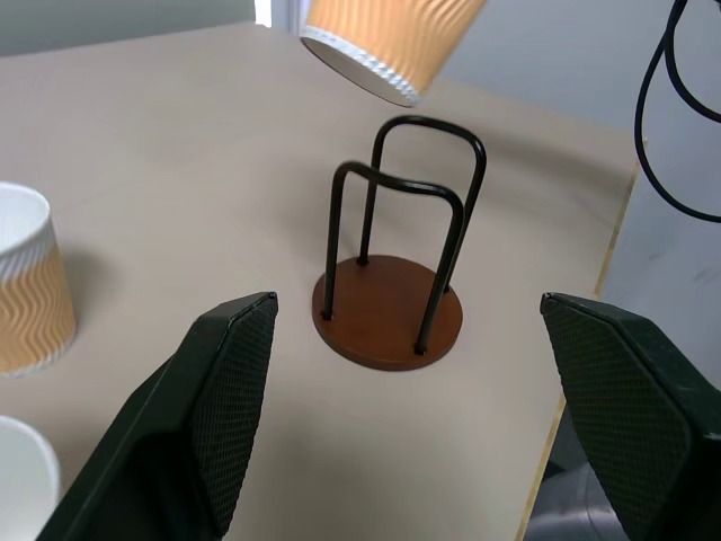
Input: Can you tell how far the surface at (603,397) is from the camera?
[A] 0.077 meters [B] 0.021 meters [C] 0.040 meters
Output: A
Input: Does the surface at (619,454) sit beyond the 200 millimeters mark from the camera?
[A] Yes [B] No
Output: B
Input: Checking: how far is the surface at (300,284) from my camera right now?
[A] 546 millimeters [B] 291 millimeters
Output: B
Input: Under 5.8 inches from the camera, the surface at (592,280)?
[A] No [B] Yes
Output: A
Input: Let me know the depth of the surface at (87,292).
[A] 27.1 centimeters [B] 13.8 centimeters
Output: A
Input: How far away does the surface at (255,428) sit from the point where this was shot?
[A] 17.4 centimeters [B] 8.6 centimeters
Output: B
